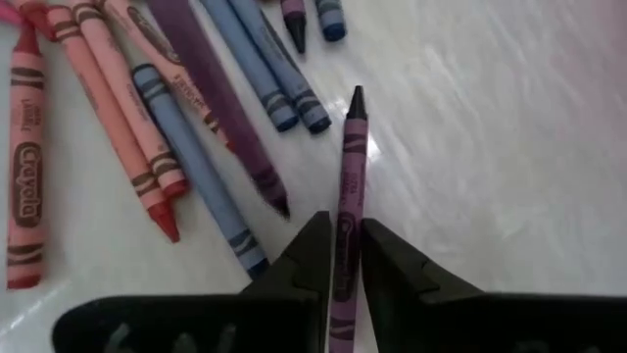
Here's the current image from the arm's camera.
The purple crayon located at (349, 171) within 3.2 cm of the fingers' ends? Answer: yes
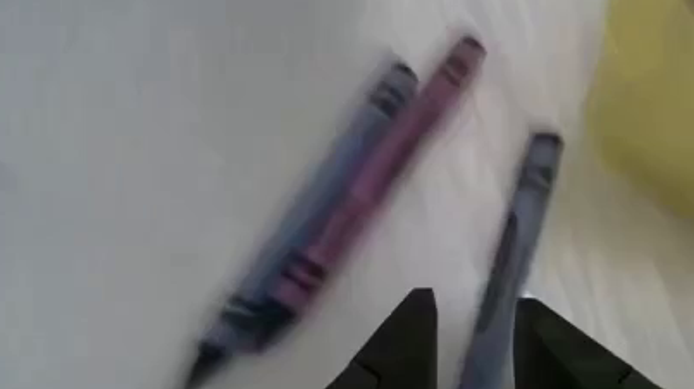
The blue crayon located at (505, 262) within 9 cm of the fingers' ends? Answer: yes
